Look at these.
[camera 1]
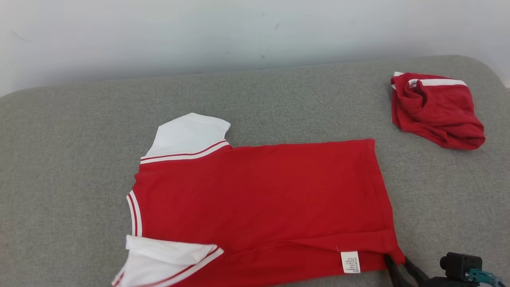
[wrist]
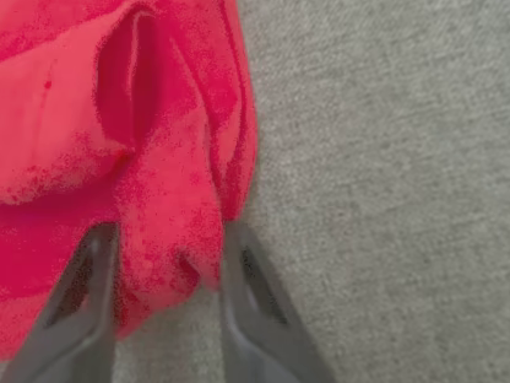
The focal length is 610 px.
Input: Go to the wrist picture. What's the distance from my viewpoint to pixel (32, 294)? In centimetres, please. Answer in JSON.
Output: {"result_cm": 11.4}
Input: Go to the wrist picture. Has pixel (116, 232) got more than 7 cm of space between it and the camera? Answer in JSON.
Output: {"result": true}
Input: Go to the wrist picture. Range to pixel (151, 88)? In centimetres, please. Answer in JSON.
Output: {"result_cm": 11.4}
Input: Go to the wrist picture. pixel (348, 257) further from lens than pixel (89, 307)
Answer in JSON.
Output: {"result": true}
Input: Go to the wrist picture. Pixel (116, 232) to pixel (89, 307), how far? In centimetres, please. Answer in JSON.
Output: {"result_cm": 2.2}
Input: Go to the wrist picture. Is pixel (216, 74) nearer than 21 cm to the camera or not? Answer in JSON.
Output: {"result": true}
